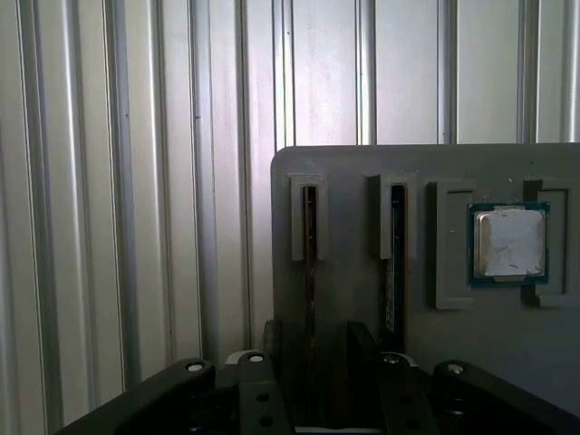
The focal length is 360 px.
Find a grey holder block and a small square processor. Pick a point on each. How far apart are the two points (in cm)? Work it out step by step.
Grey holder block: at (299, 181), depth ≈ 14.7 cm
Small square processor: at (508, 253), depth ≈ 15.7 cm
Offset across the image ≈ 9.7 cm
Depth offset = 15.7 − 14.7 = 1.0 cm
Distance = √(offset across the image² + depth offset²) = √(9.7² + 1.0²) = 9.8 cm
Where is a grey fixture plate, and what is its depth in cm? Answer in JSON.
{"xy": [518, 333], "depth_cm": 17.1}
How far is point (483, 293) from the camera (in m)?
0.169
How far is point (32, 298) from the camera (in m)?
0.175
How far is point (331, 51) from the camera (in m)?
0.170
